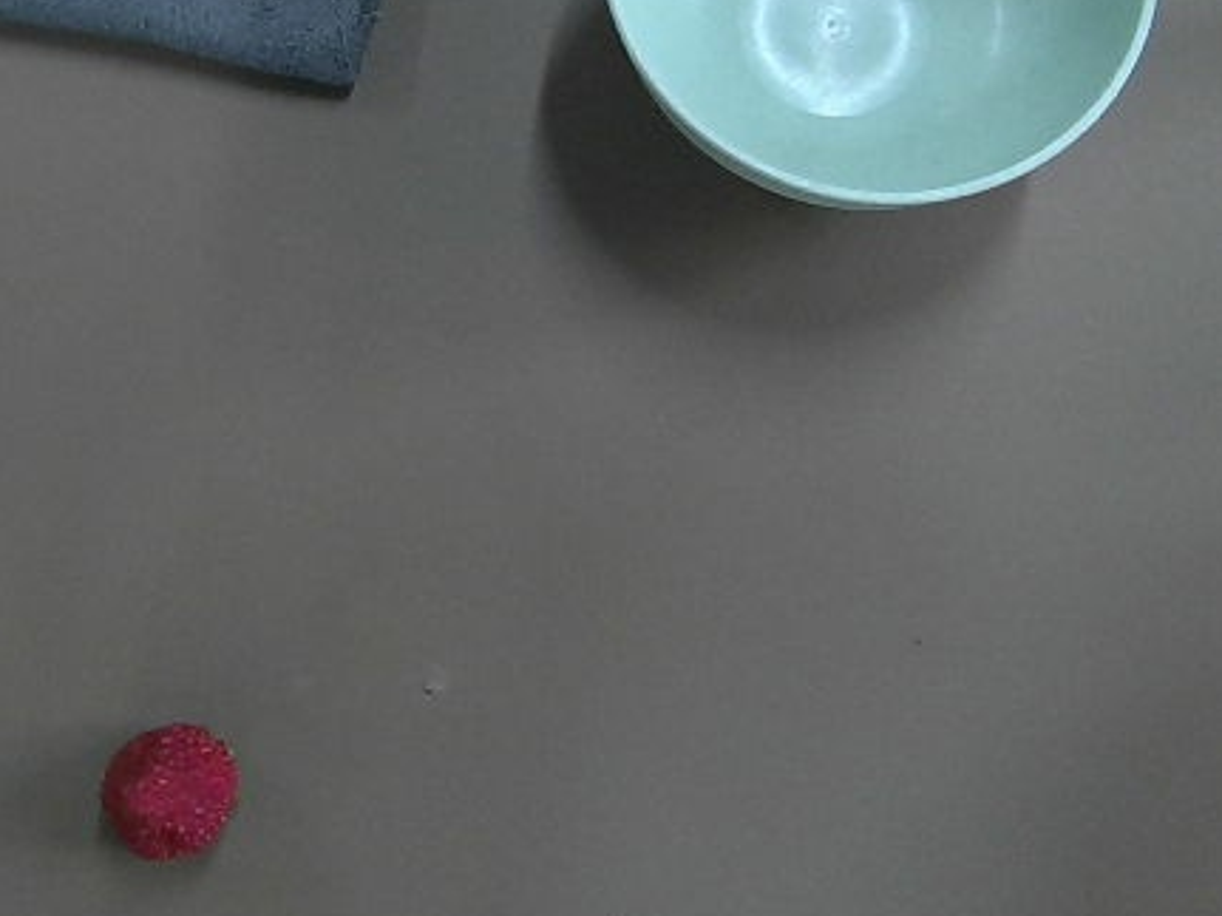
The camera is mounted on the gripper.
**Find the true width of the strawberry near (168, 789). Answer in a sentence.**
The true width of the strawberry near (168, 789) is 1.3 inches.

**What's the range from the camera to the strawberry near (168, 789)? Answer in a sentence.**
From the lens, the strawberry near (168, 789) is about 12.1 inches away.

